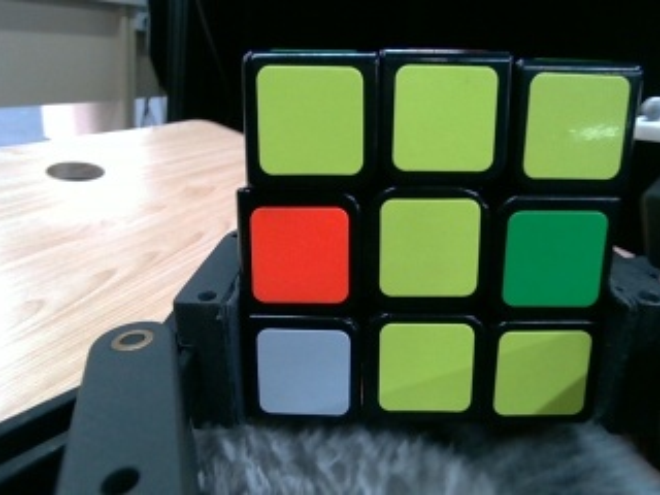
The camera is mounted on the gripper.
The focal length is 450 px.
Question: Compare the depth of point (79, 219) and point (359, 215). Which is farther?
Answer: point (79, 219)

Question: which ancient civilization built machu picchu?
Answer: machu picchu was built by the inca.

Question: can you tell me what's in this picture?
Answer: a puzzle cube with mostly yellow-green stickers on the side facing the camera sits between dark gripper fingers above a grey furry surface, with a light wooden table to the left.

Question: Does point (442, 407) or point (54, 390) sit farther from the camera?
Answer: point (54, 390)

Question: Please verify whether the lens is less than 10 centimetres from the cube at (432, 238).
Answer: yes

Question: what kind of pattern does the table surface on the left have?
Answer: it has a light wood grain pattern.

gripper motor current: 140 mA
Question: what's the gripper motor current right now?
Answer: the gripper motor current is 140 mA.

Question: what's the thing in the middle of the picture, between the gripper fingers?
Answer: it's a rubik's-style puzzle cube.

